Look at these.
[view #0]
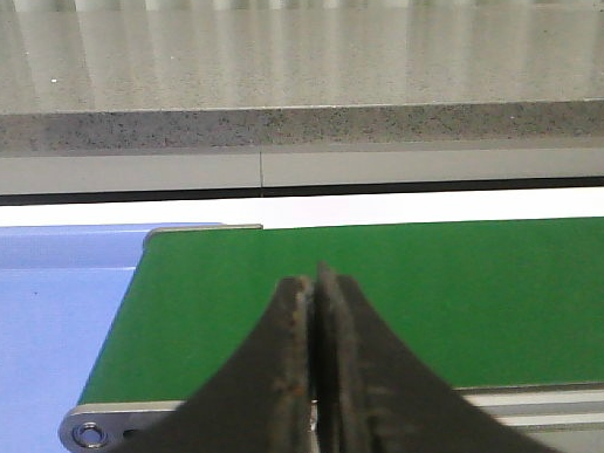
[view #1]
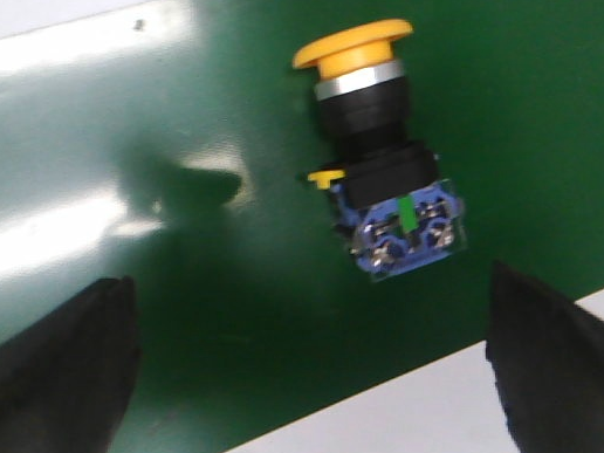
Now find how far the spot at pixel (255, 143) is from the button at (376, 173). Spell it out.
five centimetres
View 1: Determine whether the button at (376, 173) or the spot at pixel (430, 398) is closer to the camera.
the button at (376, 173)
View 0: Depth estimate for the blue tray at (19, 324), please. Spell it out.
forty-one centimetres
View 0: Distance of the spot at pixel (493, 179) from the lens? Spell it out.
fifty-nine centimetres
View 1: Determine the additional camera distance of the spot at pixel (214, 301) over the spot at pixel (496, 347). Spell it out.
eight centimetres
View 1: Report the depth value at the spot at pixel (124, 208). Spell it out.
eighteen centimetres
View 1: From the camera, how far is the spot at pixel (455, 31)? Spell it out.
nineteen centimetres
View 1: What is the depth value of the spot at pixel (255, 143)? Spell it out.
nineteen centimetres
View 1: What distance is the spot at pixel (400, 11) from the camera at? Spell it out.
nineteen centimetres
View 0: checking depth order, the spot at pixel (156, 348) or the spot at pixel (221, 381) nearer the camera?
the spot at pixel (221, 381)
